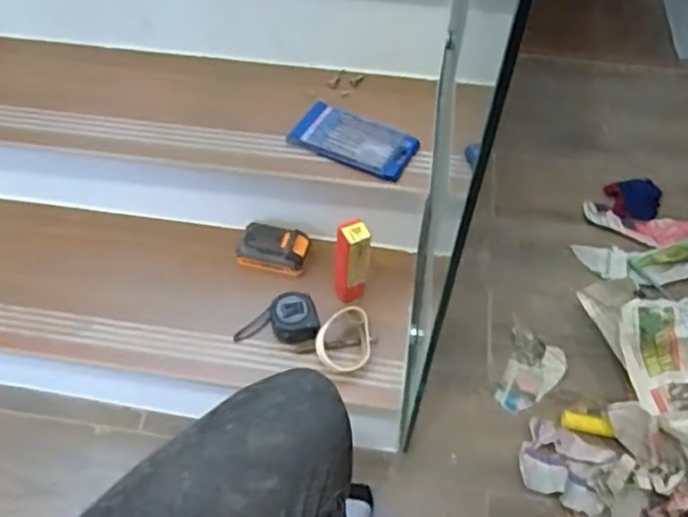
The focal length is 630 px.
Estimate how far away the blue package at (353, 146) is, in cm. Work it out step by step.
Endpoints: (299, 120), (409, 162)
Real span ≈ 18.4 cm
Apparent span = √((409 − 299)² + (162 − 120)²) = 118 px
Depth = focal length × real span / apparent span = 630 × 18.4 / 118 = 98.2 cm
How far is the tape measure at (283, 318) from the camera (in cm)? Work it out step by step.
Endpoints: (234, 334), (317, 333)
Real span ≈ 12.9 cm
Apparent span = √((317 − 234)² + (334 − 333)²) = 83 px
Depth = focal length × real span / apparent span = 630 × 12.9 / 83 = 97.9 cm
